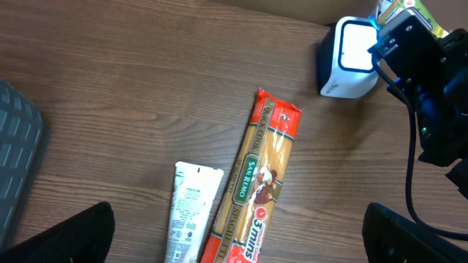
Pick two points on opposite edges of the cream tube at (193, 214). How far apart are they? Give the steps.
True size ≈ 5.7 cm
Edge pixels: (170, 211), (208, 216)
Apparent size = sqrt((208 - 170)^2 + (216 - 211)^2) = 38 px
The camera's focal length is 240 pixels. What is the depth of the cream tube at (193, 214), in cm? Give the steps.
Depth = focal length * true size / apparent size = 240 * 5.7 / 38 = 36.0 cm
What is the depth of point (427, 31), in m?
0.280
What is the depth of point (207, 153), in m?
0.399
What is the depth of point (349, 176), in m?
0.425
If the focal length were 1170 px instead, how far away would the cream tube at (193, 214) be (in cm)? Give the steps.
Depth = focal length * true size / apparent size = 1170 * 5.7 / 38 = 175.5 cm
